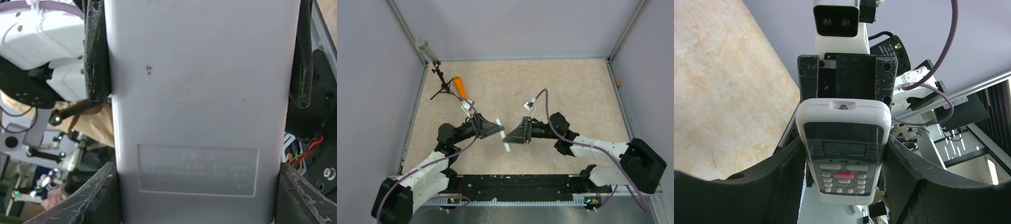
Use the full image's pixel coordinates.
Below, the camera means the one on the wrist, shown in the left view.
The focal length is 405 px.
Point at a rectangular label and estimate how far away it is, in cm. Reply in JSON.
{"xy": [198, 170], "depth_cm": 13.1}
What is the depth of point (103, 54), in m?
0.117
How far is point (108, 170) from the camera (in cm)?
13.1
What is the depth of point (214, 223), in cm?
13.9
